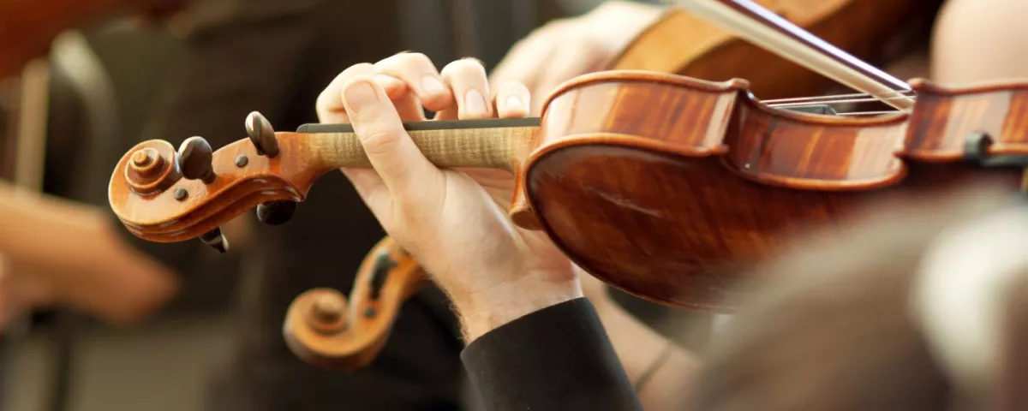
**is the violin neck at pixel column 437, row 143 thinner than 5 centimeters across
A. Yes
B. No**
A

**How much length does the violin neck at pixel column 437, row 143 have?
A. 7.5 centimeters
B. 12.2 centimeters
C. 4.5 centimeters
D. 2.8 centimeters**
B

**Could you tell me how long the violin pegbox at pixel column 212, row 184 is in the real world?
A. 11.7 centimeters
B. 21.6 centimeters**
A

